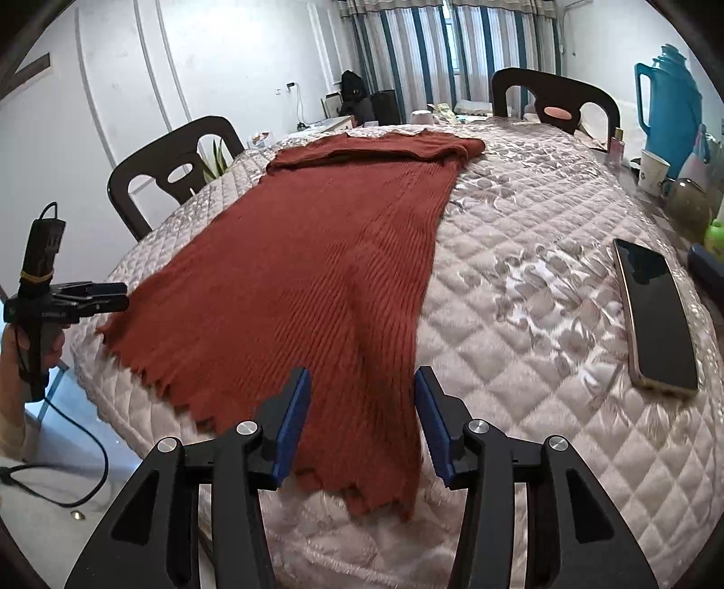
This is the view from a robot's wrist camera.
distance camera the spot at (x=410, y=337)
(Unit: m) I'd estimate 0.144 metres.
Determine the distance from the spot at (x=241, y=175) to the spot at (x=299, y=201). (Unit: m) That's roughly 0.319 metres.
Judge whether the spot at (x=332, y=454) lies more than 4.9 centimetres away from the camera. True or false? True
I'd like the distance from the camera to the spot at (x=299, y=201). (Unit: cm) 32.2 centimetres from the camera.
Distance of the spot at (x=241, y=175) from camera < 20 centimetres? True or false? False
